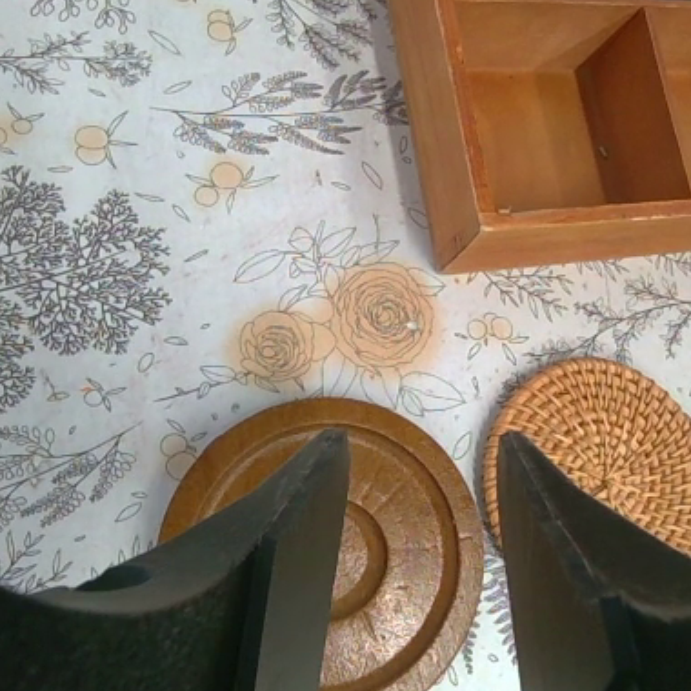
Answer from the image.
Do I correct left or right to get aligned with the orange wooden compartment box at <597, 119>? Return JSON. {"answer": "right"}
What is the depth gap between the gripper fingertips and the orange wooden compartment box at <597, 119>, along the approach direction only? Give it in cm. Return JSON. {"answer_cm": 19.3}
